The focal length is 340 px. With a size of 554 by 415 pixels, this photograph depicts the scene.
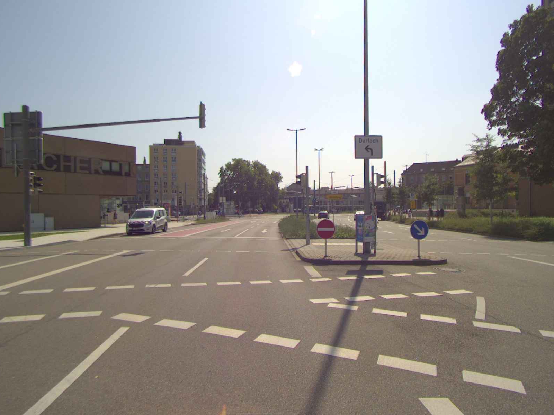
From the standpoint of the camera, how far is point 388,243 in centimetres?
1508

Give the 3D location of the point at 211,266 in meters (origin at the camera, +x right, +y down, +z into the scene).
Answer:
(-1.70, 1.46, 8.72)

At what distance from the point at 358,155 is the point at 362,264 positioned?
3911 mm

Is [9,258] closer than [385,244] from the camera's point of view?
Yes

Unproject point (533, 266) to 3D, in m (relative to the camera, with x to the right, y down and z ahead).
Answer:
(6.99, 1.54, 9.47)

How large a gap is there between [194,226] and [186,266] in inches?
771

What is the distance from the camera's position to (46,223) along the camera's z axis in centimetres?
2681

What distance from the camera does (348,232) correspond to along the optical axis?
19373mm

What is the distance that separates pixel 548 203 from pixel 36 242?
48.5 meters

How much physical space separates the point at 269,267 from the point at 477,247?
10340 millimetres

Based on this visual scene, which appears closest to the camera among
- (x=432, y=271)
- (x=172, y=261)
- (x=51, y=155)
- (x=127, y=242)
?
(x=432, y=271)

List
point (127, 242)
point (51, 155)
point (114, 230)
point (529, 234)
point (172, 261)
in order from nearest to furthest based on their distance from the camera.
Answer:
point (172, 261)
point (127, 242)
point (529, 234)
point (114, 230)
point (51, 155)

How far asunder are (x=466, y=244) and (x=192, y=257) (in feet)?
40.1

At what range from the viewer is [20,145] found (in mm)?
15253

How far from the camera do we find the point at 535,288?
683cm

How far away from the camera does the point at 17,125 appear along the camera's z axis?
623 inches

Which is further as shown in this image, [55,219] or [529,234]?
[55,219]

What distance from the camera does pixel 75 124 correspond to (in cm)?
1547

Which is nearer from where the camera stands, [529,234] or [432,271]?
[432,271]

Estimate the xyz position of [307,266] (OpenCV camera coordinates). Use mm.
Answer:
(808, 1496, 9012)

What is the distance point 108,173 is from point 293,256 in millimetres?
26525

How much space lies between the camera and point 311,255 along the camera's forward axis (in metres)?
10.3

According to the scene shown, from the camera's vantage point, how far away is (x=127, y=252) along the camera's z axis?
11.0 m
